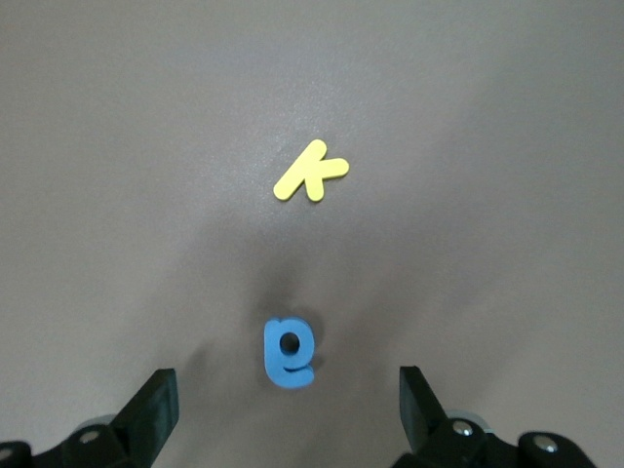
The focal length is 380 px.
pixel of the yellow letter:
(310, 175)
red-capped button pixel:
not in the image
